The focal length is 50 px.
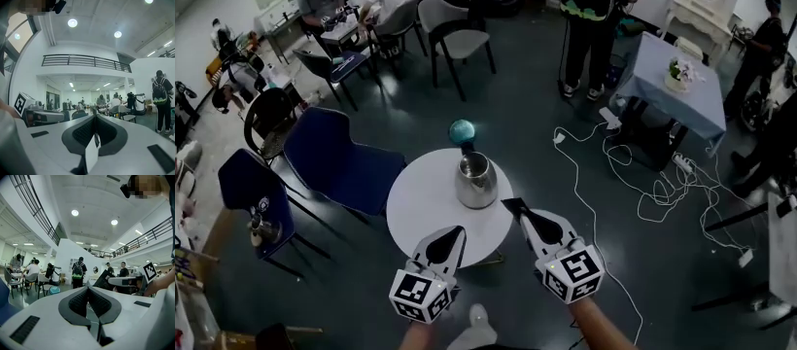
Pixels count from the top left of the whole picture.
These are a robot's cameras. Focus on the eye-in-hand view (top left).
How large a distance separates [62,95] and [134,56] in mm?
9821

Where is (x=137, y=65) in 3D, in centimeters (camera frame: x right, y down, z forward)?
(378.3, -173.6, 299.4)

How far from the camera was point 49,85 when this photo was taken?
4.237m

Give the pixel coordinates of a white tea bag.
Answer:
(92, 155)

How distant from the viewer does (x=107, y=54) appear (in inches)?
152.89

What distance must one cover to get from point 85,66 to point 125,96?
7.964m

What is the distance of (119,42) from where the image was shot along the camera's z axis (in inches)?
150.02

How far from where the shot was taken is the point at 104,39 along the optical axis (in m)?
3.433

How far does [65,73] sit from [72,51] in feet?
6.077

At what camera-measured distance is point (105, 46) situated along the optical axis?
12.365 feet

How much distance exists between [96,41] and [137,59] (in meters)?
3.601

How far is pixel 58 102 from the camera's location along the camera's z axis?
6.000 metres

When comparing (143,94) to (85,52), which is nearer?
(143,94)

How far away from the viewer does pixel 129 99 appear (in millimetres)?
1975

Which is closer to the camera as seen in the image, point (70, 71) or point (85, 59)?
point (70, 71)

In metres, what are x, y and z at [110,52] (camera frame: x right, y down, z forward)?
(1.945, -3.116, 4.007)

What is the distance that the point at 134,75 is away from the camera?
3.320 metres

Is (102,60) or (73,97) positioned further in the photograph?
(73,97)
